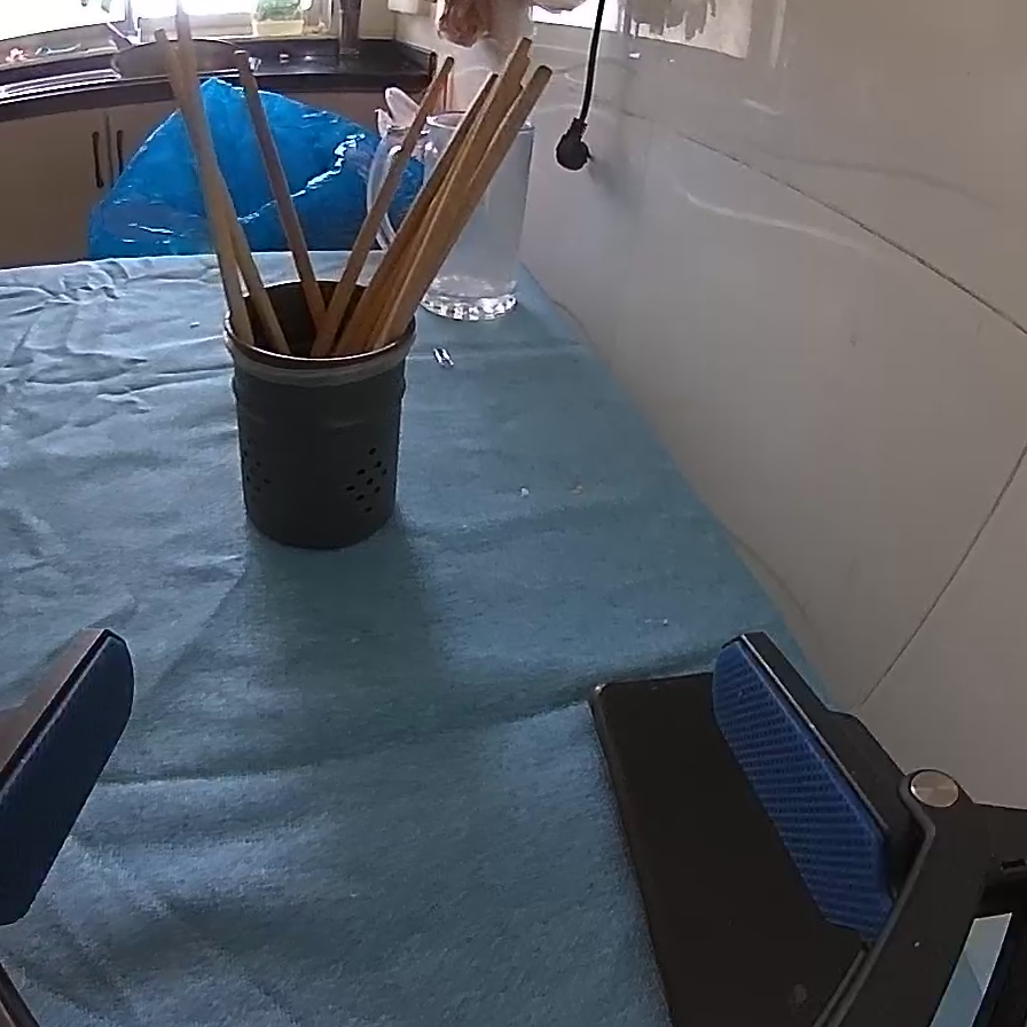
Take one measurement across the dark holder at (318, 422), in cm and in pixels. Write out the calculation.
Physical size ≈ 7.0 cm
Edges: (236, 407), (399, 426)
Size in the image = sqrt((399 - 236)^2 + (426 - 407)^2) = 164 px
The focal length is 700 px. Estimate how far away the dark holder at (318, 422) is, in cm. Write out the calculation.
Depth = focal length * physical size / size in the image = 700 * 7.0 / 164 = 29.9 cm
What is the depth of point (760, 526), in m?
0.48
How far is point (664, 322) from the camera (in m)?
0.61
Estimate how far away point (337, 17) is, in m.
1.70
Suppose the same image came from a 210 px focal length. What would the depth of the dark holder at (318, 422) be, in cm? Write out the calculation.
Depth = focal length * physical size / size in the image = 210 * 7.0 / 164 = 9.0 cm
